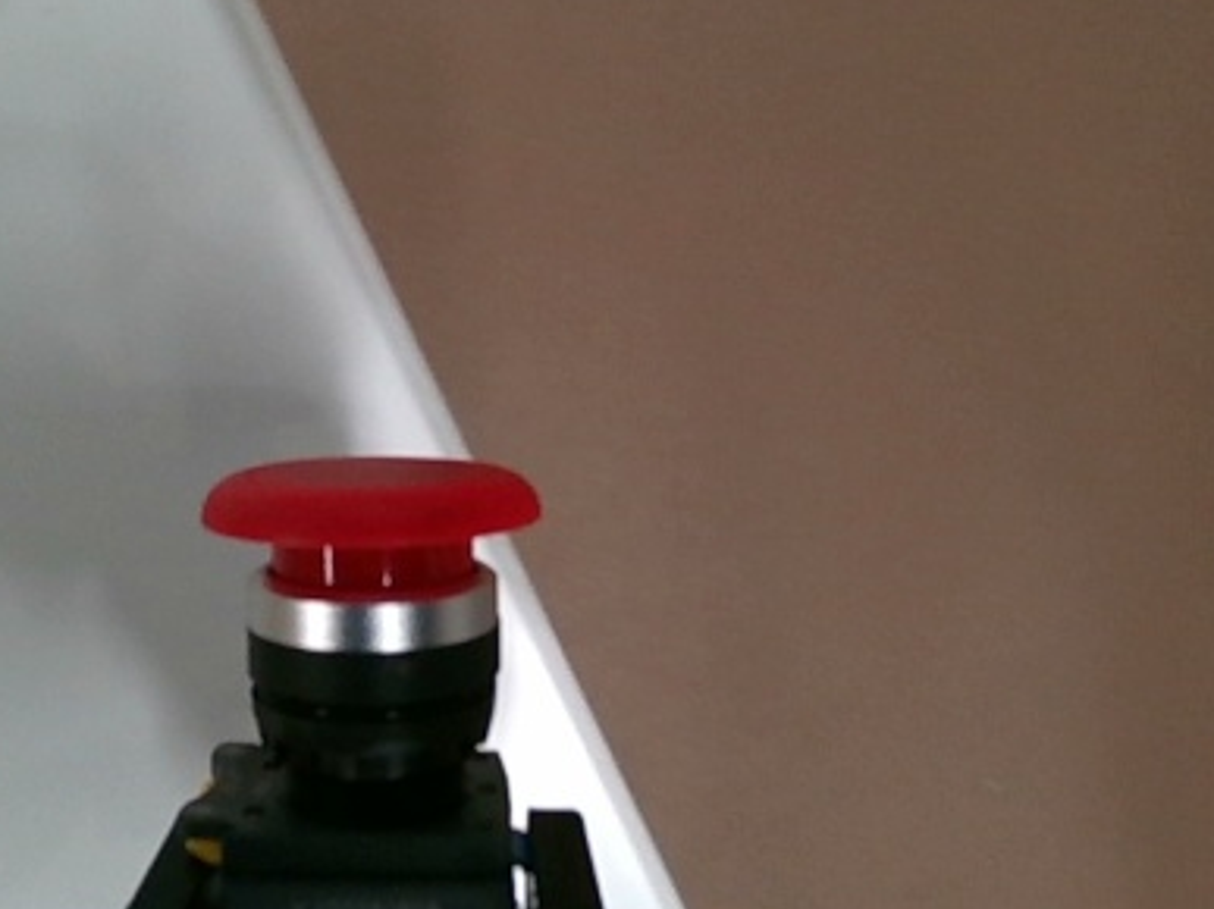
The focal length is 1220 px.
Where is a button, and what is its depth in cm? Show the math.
Position in the image: (374, 506)
Edges: (218, 529), (506, 529)
Apparent size = 506 - 218 = 288 px
Actual size ~ 3.4 cm
Depth = focal length * actual size / apparent size = 1220 * 3.4 / 288 = 14.4 cm
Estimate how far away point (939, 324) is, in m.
0.378
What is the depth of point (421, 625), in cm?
13.9
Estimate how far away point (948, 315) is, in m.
0.378
